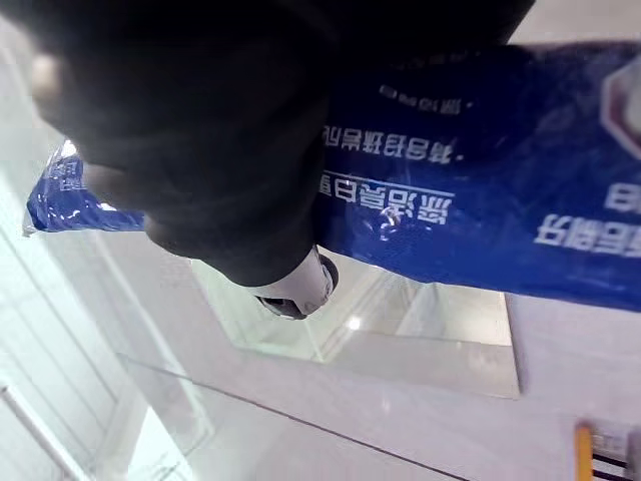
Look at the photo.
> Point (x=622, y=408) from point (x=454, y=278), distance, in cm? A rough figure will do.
38 cm
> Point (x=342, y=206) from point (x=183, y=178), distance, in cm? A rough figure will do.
4 cm
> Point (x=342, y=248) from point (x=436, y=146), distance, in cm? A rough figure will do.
4 cm
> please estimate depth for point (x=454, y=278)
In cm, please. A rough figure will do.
8 cm
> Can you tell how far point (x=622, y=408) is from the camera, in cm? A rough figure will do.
30 cm
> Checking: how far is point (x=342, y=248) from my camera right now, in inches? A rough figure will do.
4 in
